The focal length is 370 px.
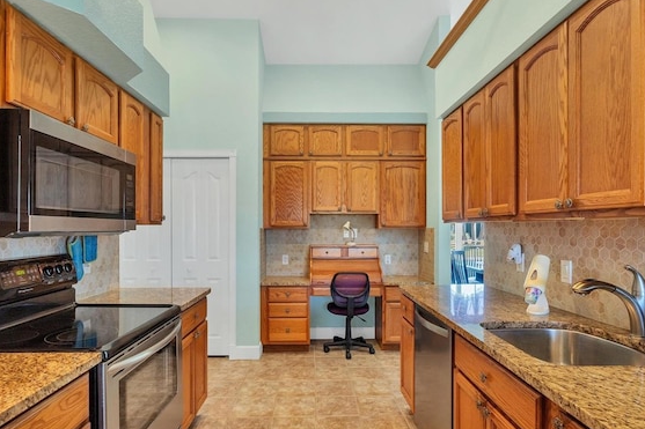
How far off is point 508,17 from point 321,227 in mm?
3038

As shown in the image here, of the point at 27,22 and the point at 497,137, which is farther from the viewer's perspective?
the point at 497,137

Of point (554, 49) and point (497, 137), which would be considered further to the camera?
point (497, 137)

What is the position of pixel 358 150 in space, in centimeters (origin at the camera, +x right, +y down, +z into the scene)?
(41, -73, 425)

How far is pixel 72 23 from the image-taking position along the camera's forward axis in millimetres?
1476

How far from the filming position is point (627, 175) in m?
1.17

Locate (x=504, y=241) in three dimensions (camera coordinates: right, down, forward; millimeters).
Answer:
(1268, 187, 2559)

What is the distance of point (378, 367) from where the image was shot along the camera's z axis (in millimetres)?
3569

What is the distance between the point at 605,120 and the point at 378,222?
306cm

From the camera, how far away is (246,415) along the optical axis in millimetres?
2640

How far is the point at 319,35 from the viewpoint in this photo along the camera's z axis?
395 centimetres

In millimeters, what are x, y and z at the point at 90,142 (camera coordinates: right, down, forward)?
(-1067, -330, 1686)

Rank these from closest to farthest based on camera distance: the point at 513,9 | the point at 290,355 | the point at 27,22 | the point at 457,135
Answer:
the point at 27,22, the point at 513,9, the point at 457,135, the point at 290,355

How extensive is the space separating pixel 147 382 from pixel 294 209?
273cm

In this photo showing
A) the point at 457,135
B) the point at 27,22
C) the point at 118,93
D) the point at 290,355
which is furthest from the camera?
the point at 290,355

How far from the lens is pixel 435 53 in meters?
2.75

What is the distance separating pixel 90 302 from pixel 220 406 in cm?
127

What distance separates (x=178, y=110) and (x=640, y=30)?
368 cm

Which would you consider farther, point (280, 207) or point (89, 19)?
point (280, 207)

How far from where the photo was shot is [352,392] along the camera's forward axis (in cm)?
300

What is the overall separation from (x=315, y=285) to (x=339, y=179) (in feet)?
4.03

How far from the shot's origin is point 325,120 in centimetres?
425

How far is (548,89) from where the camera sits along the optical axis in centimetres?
158
